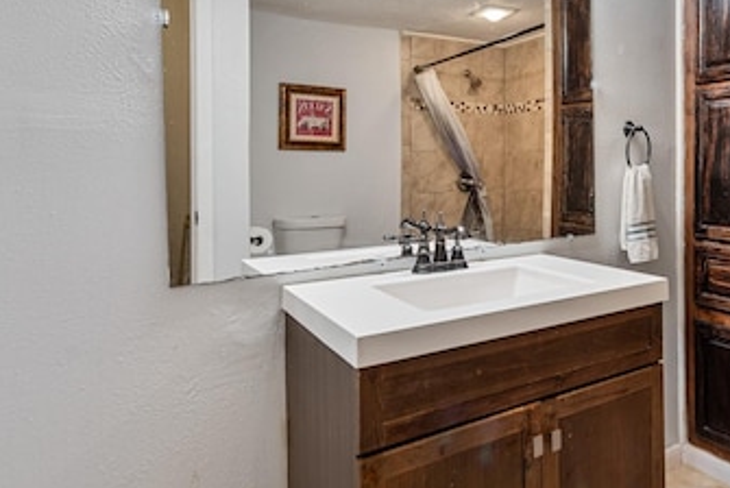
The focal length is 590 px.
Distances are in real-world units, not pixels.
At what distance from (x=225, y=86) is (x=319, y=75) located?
25 centimetres

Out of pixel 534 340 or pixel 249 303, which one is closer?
pixel 534 340

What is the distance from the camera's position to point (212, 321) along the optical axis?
1.53 metres

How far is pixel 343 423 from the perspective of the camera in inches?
49.2

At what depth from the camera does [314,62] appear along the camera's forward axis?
5.21 ft

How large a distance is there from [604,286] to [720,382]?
1101 millimetres

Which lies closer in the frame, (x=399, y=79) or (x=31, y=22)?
(x=31, y=22)

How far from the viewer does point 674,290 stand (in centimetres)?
220

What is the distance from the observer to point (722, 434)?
2105mm

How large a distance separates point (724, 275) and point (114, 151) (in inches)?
78.0

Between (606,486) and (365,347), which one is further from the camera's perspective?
(606,486)

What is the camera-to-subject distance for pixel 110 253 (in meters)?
1.42

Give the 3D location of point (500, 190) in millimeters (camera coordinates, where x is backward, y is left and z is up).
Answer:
(-1879, -448, 176)

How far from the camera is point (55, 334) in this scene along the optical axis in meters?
1.40

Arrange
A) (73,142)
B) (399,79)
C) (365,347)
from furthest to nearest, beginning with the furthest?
(399,79)
(73,142)
(365,347)

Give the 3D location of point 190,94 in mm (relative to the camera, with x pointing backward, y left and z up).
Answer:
(-1448, 390, 355)

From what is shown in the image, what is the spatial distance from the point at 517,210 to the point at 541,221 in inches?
4.2

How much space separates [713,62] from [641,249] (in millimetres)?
763

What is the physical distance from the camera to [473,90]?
71.1 inches

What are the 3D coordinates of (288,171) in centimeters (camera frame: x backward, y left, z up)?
(-159, 18, 20)

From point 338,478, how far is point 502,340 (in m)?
0.43

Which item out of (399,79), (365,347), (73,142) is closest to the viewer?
(365,347)

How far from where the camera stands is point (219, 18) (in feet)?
4.84
